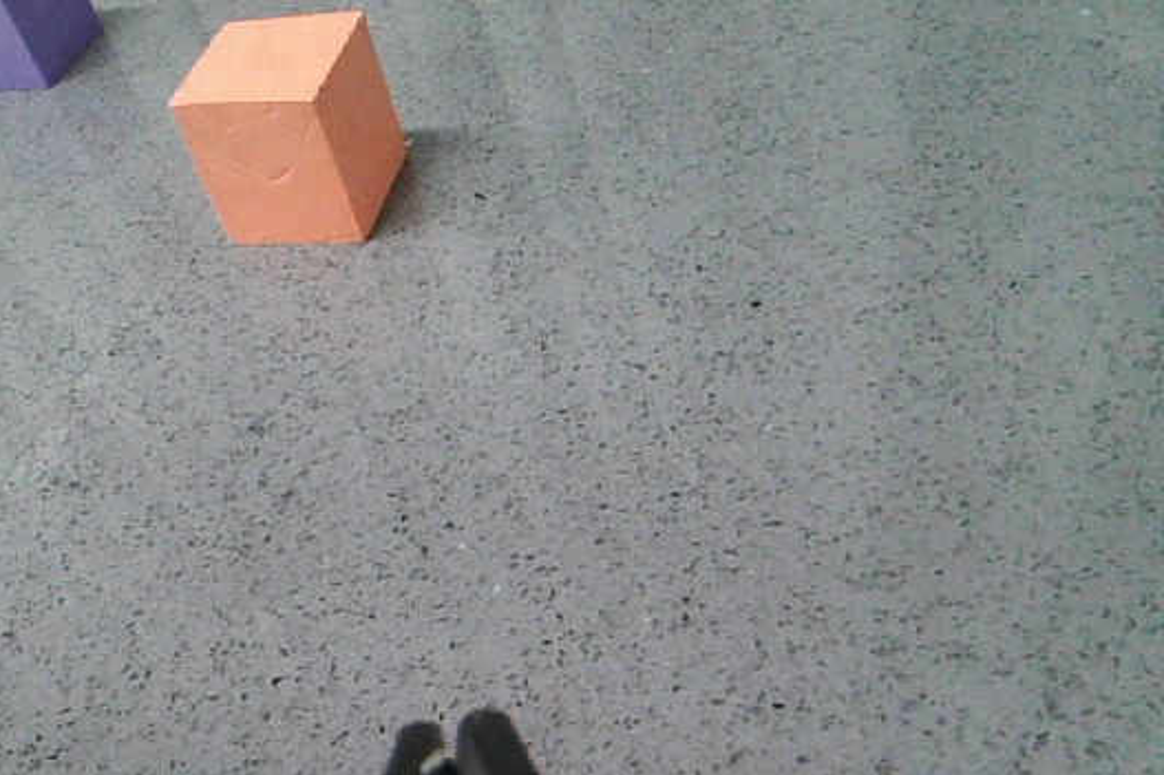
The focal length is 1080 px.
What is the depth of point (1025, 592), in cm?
26.5
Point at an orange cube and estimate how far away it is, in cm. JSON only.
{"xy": [283, 109], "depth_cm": 38.3}
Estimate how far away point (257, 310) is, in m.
0.409
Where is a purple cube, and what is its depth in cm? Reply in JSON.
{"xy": [3, 45], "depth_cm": 56.6}
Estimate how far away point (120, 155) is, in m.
0.510
